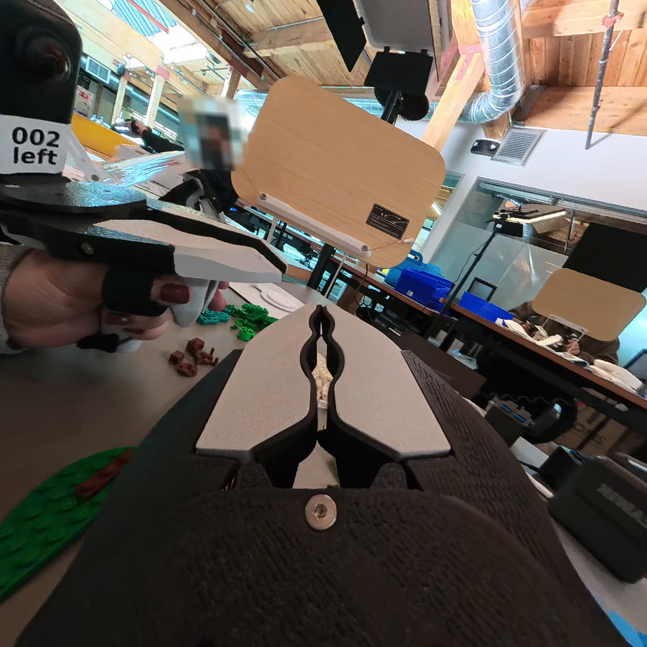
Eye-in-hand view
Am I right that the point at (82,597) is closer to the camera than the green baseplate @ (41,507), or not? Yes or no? Yes
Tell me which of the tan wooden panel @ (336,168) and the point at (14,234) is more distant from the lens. The tan wooden panel @ (336,168)
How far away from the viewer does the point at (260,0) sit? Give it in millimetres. 3957 millimetres
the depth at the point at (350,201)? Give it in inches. 18.8 inches
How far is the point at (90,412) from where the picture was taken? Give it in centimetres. 16.6 centimetres
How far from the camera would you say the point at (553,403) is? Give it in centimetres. 125.2 centimetres
